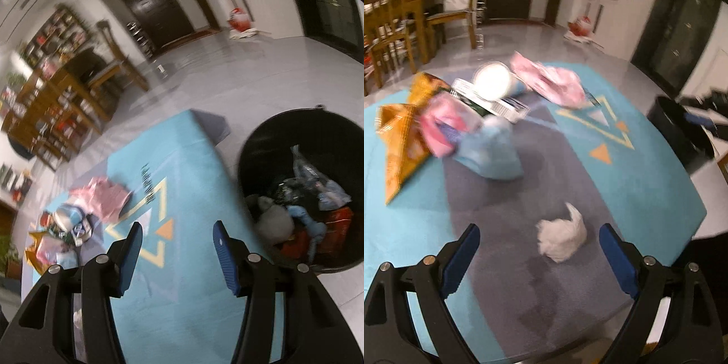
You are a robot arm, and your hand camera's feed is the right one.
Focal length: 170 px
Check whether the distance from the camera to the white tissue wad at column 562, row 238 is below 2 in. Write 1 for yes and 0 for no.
0
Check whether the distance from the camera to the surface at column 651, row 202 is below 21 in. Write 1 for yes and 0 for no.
1
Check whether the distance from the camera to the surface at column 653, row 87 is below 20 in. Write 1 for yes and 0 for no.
0
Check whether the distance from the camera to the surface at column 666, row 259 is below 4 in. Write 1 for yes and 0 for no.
0
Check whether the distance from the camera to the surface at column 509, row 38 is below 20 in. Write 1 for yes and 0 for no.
0
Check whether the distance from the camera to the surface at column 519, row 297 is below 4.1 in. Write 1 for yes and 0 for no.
0
